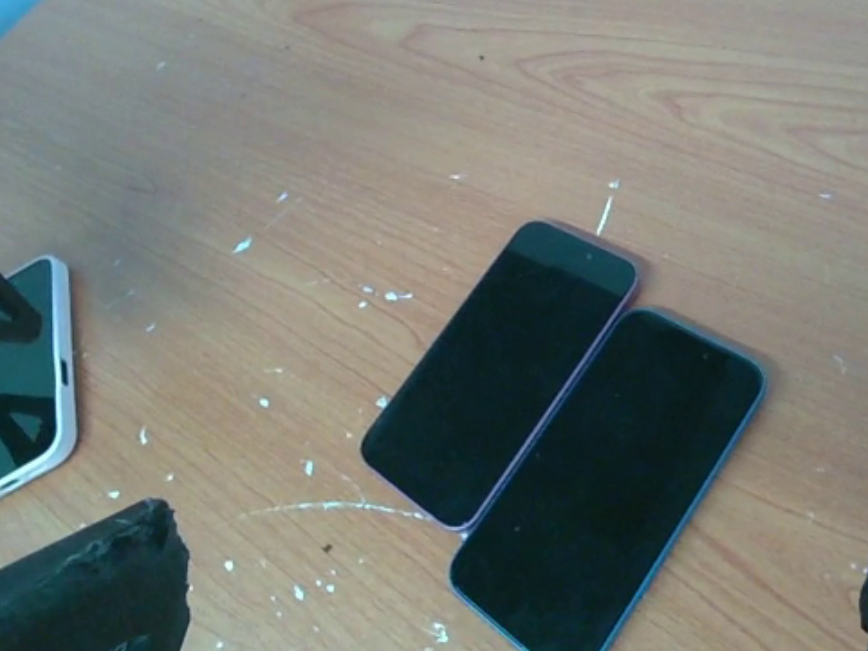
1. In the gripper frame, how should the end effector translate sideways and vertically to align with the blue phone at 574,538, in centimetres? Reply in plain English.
To line the gripper up with the blue phone at 574,538 in its own frame, it should move 1.9 centimeters to the right and 14.1 centimeters down.
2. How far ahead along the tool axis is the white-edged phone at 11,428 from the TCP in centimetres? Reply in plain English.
Estimated 23.5 centimeters.
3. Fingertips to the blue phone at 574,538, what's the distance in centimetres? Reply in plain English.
I'd put it at 19.6 centimeters.
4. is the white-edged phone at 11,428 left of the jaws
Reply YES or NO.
YES
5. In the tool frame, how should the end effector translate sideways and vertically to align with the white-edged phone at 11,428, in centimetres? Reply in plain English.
Move 28.5 centimeters to the left and 16.9 centimeters down.
